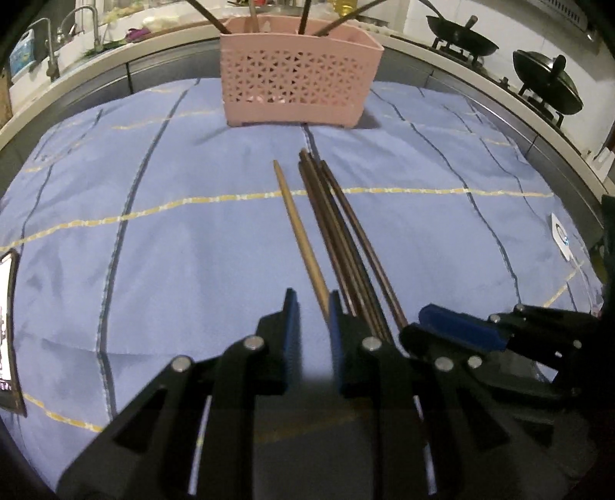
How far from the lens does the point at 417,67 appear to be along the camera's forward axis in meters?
0.536

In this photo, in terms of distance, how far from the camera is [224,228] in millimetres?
149

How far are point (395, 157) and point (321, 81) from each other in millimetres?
110

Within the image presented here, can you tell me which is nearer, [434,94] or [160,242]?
[160,242]

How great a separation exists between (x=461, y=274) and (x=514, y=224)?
0.141 metres

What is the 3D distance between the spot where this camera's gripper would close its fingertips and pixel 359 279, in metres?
0.034

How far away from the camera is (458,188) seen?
21.8 cm

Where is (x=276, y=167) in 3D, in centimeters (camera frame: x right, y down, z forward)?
(-2.9, -6.3, 18.8)

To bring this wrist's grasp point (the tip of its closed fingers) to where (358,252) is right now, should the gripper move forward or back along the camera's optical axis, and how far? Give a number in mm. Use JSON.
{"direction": "forward", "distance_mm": 25}

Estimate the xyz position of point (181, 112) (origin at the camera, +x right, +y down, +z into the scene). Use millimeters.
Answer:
(-162, -163, 229)

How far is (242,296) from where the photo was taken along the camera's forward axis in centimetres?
12.8

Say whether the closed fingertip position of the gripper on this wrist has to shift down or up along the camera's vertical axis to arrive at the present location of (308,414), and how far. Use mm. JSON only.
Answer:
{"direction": "down", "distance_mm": 53}

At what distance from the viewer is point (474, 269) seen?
164mm

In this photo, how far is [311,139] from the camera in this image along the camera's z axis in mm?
221

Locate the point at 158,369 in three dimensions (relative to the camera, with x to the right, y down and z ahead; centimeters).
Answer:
(-8.3, 6.8, 9.5)

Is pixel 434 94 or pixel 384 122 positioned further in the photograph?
pixel 434 94

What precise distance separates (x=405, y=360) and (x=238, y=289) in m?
0.097

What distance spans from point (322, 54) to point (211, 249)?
7.79 inches

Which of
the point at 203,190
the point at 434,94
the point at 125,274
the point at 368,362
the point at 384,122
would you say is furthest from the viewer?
the point at 434,94

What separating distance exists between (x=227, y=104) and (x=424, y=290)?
24.3 cm

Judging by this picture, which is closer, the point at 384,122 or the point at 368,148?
the point at 368,148

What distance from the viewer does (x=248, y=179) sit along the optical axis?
177 millimetres

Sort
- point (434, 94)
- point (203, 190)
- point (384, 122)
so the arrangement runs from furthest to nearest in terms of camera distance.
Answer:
point (434, 94), point (384, 122), point (203, 190)

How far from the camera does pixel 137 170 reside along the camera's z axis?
0.542 ft

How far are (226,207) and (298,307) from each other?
0.086m

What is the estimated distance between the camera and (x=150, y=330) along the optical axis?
10.5 cm

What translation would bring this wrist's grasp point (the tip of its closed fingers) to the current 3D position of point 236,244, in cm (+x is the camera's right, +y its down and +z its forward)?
(-4.7, -3.4, 1.4)
